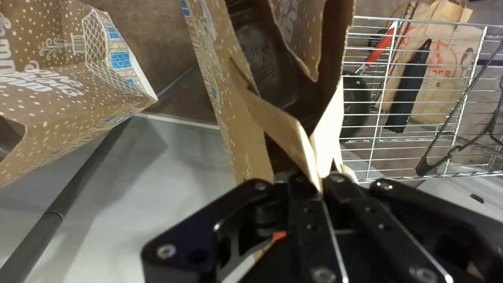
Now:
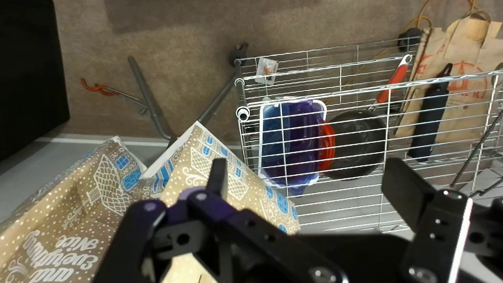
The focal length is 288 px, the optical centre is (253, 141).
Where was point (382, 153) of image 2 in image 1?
[365, 115]
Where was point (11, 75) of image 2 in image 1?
out of view
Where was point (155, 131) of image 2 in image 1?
hidden
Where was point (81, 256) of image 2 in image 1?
[61, 84]
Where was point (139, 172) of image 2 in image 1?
[128, 59]
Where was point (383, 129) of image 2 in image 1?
[369, 91]
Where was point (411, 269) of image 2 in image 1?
on the gripper
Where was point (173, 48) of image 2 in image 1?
[150, 9]
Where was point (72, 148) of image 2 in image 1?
hidden
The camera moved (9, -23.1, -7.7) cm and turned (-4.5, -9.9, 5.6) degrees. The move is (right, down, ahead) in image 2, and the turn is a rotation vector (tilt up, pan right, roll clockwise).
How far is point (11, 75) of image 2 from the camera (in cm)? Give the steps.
Same point in image 1: out of view, so can't triangulate
Depth by eye ≈ 115.7 cm
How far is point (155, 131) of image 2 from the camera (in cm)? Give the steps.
Same point in image 1: hidden, so can't triangulate
Depth by eye ≈ 165.0 cm
